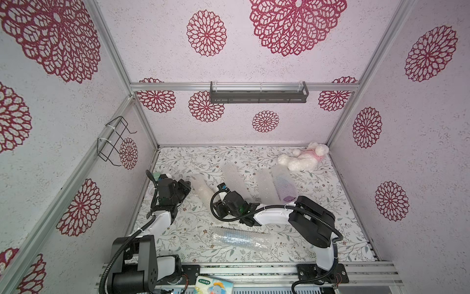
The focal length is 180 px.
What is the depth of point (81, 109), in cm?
66.6
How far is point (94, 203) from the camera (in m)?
0.73
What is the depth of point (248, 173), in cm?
109.9
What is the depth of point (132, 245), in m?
0.46
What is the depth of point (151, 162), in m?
1.21
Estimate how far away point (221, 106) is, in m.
1.06
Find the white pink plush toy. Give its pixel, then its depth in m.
(303, 160), 1.010 m
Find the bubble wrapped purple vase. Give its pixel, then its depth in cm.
(285, 185), 93.0 cm
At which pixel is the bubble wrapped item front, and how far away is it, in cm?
(261, 241), 80.3 cm
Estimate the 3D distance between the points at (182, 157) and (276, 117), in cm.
64.7
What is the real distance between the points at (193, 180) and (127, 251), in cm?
55.4
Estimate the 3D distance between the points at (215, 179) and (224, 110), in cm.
41.2
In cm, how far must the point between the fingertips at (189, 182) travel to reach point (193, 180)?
9.4
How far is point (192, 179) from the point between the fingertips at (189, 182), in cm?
10.0
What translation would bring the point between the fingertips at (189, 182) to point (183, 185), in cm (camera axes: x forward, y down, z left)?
-11.2, -0.1, 0.1
